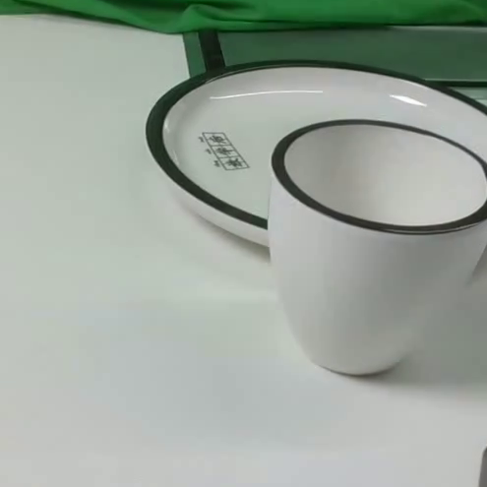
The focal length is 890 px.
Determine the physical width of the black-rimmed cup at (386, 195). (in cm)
I'd estimate 6.8 centimetres.
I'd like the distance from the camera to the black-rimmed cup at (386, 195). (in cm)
About 33.3 centimetres.
